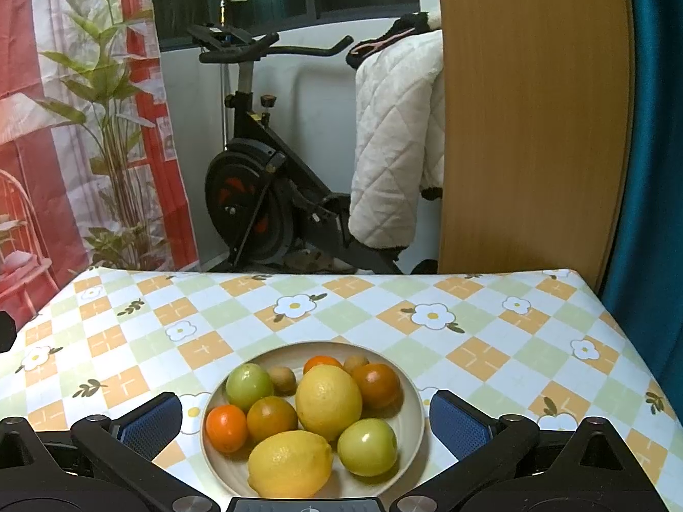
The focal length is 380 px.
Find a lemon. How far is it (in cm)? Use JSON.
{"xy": [290, 465], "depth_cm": 25.2}
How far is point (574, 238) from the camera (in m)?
0.497
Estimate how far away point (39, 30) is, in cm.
60.2
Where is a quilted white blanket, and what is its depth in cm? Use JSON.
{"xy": [401, 93], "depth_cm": 67.1}
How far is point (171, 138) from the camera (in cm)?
107.3
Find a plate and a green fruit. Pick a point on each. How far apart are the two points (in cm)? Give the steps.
Plate: at (406, 419), depth ≈ 32.0 cm
Green fruit: at (247, 384), depth ≈ 32.8 cm
Difference across the image ≈ 14.4 cm
Depth difference = 32.8 - 32.0 = 0.8 cm
Straight-line distance = √(difference across the image² + depth difference²) = √(14.4² + 0.8²) = 14.4 cm
